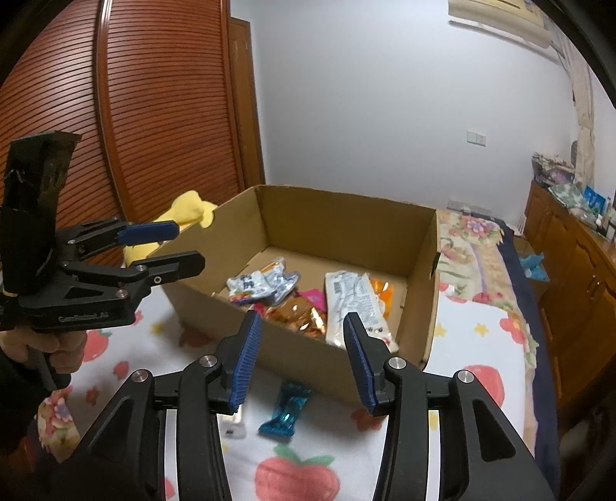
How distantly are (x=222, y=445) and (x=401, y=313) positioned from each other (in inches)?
10.87

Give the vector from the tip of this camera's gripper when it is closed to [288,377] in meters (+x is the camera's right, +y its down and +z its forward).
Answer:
(-0.015, 0.092, 0.098)

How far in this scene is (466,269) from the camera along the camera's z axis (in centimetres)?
77.1

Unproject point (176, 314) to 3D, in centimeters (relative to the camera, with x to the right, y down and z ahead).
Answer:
(-20.0, 9.4, 33.3)

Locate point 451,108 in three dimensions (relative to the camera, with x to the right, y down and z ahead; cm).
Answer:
(114.1, -111.6, 127.5)

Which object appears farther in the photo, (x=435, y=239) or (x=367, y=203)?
(x=367, y=203)

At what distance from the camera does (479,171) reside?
1426mm

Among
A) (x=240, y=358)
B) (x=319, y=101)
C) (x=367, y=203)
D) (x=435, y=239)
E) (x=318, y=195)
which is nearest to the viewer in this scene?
(x=240, y=358)

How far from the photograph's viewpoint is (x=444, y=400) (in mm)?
61

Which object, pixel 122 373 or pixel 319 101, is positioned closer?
pixel 122 373

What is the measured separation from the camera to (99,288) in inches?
3.64

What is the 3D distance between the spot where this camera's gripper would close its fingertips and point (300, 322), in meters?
0.15

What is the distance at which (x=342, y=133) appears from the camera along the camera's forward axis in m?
1.82

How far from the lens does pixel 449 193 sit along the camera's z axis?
1.67m

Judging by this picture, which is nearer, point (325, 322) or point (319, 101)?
point (325, 322)

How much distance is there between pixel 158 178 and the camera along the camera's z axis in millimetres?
816

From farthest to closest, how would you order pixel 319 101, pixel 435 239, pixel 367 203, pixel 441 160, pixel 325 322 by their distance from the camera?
pixel 319 101 > pixel 441 160 > pixel 367 203 > pixel 325 322 > pixel 435 239

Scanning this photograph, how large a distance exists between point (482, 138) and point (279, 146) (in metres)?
1.85

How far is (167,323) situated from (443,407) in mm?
368

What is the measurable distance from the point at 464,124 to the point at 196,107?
71.48 inches

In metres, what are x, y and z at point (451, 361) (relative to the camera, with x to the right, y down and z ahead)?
(0.182, 0.130, 0.227)

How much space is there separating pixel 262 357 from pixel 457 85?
80.69 inches

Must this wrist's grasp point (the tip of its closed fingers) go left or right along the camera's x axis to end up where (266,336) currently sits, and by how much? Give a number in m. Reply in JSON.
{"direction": "left", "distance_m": 0.029}

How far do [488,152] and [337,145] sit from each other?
131.4cm

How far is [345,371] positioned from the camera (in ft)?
0.52

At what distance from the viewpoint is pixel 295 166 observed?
7.205ft

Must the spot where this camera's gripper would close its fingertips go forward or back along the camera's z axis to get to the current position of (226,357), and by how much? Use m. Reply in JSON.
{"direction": "back", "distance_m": 0.048}
